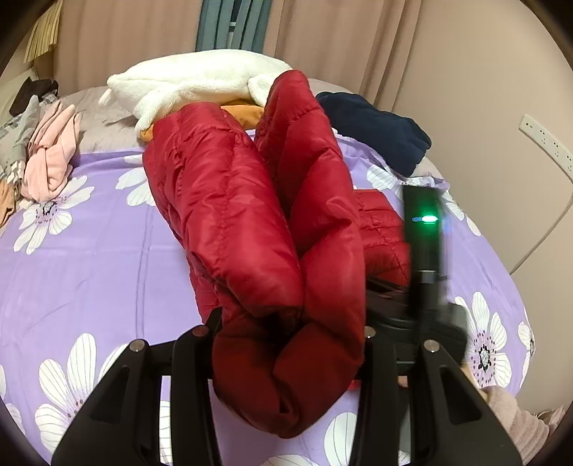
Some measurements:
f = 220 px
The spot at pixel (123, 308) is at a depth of 20.8 centimeters.
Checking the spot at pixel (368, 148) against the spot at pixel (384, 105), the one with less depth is the spot at pixel (368, 148).
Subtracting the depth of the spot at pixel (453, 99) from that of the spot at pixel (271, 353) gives -67.1 centimeters.
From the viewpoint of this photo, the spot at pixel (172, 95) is 35.0 centimeters away.
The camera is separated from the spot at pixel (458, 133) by 78.4 centimeters.
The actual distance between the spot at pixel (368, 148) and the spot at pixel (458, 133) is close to 79.2 centimeters.
